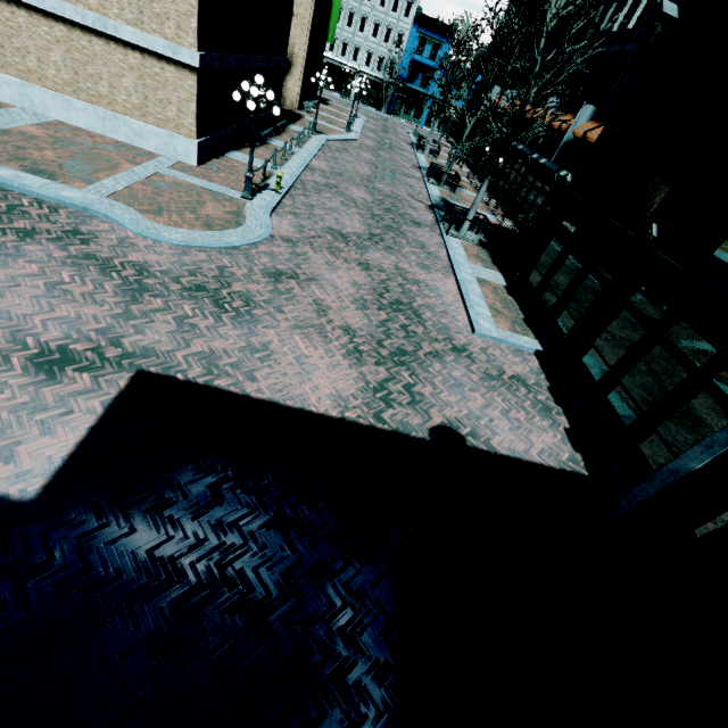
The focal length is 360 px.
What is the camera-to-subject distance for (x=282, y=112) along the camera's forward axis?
2431 centimetres

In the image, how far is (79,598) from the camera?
3967 mm

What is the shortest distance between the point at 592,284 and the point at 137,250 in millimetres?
12370

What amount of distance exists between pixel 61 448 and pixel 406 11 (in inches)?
2417

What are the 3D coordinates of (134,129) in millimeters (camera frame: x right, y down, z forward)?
(-8496, -8707, 13492)

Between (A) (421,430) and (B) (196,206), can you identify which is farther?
(B) (196,206)

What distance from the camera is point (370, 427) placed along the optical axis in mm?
7094

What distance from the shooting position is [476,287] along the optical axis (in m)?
13.7

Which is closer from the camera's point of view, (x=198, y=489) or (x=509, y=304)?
(x=198, y=489)

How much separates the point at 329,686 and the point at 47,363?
20.7 ft

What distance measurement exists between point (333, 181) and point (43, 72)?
11.4 m

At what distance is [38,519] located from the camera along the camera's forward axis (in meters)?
4.38

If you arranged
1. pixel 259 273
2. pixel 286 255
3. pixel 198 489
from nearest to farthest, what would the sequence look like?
1. pixel 198 489
2. pixel 259 273
3. pixel 286 255

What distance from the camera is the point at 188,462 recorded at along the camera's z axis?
17.9 ft

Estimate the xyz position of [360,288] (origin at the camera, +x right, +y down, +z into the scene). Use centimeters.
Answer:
(-12, -232, 1116)

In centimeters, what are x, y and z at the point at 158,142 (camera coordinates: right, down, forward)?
(-775, -835, 1373)

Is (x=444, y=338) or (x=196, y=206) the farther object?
(x=196, y=206)

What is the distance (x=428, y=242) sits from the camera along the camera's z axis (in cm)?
1623

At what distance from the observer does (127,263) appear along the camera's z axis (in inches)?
338

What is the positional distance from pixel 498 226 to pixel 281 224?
1474 cm

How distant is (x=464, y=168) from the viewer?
3519 centimetres

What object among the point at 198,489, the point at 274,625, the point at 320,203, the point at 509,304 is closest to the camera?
the point at 274,625

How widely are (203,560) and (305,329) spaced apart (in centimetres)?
538
